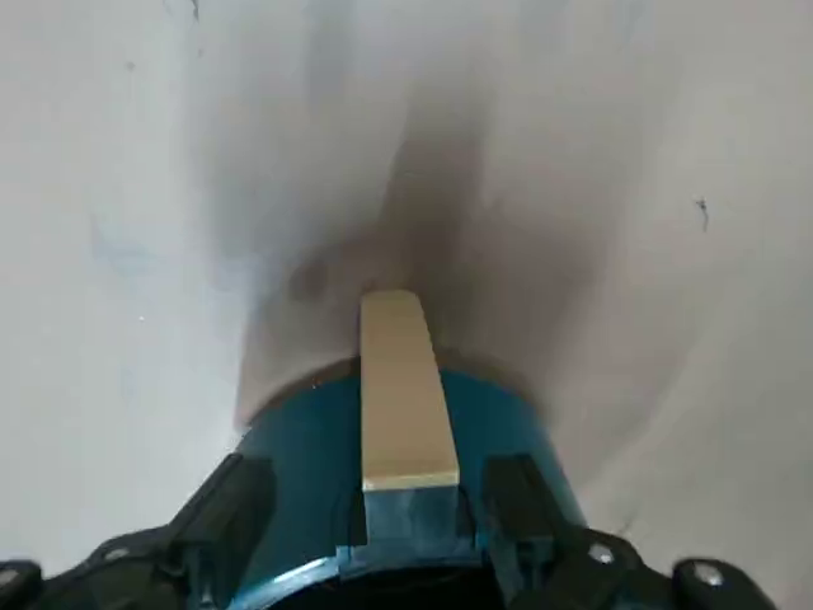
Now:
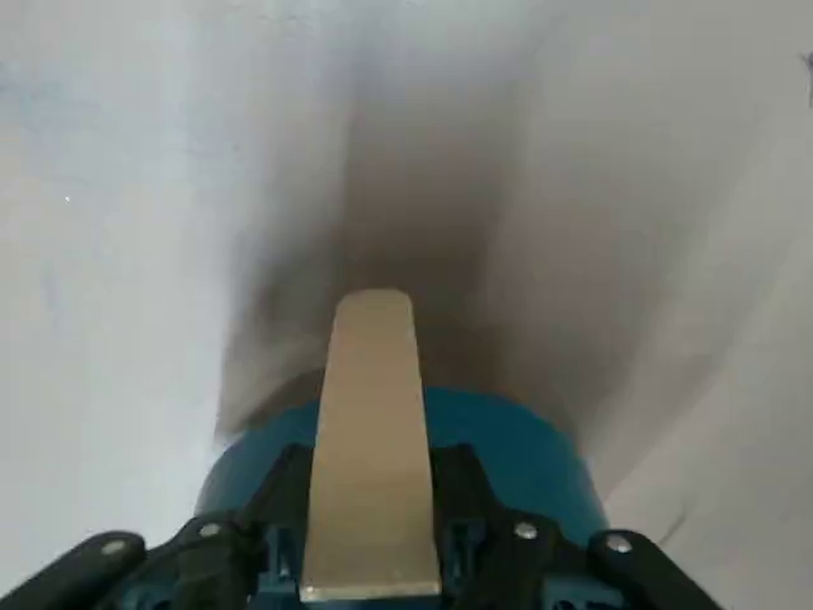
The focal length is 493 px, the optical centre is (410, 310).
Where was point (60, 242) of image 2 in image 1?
[135, 348]
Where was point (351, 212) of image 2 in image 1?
[359, 318]
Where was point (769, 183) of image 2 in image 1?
[680, 284]
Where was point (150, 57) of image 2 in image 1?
[209, 225]
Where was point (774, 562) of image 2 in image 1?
[708, 550]
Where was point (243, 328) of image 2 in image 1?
[275, 400]
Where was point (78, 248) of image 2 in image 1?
[148, 351]
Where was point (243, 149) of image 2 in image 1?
[277, 280]
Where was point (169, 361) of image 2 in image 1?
[216, 426]
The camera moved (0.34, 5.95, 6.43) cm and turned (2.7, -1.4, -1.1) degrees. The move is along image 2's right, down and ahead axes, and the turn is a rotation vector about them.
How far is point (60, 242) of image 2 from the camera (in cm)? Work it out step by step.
In image 1: (135, 348)
Lens distortion: small
Corrected for the turn = (135, 348) rotated by (-2.7, 1.4, 1.1) degrees = (149, 366)
Disparity in y = 366 - 242 = 124 px
Pixels from centre = 366 - 310 = 56 px
Depth = (focal length × move down - pixels from centre × move ahead) / disparity = (493 × 5.95 - 56 × 6.43) / 124 = (2933.35 - 360.08) / 124 = 2573.27 / 124 = 20.8 cm
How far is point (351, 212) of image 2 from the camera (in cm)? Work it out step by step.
In image 1: (359, 318)
Lens distortion: small
Corrected for the turn = (359, 318) rotated by (-2.7, 1.4, 1.1) degrees = (371, 340)
Disparity in y = 340 - 212 = 128 px
Pixels from centre = 340 - 310 = 30 px
Depth = (focal length × move down - pixels from centre × move ahead) / disparity = (493 × 5.95 - 30 × 6.43) / 128 = (2933.35 - 192.9) / 128 = 2740.45 / 128 = 21.4 cm
